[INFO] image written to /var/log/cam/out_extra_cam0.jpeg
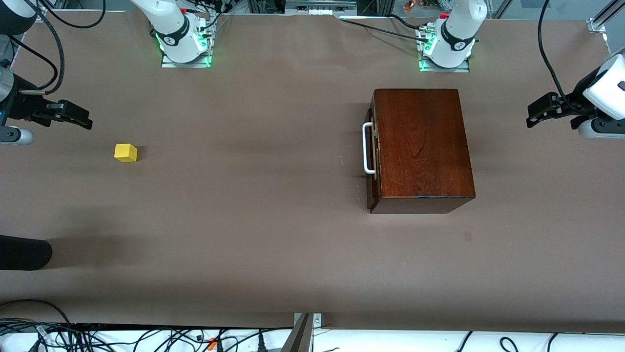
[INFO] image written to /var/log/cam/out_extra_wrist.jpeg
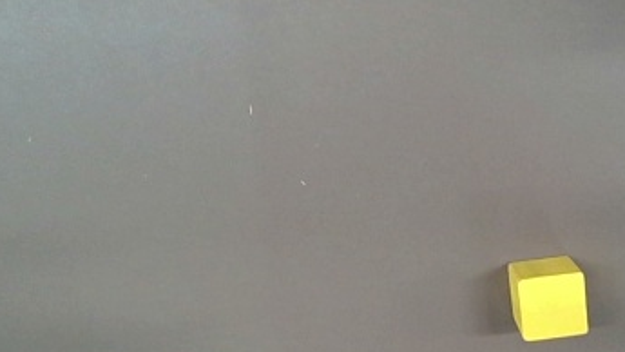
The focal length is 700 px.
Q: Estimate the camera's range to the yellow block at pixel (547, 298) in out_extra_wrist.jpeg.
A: approx. 0.517 m
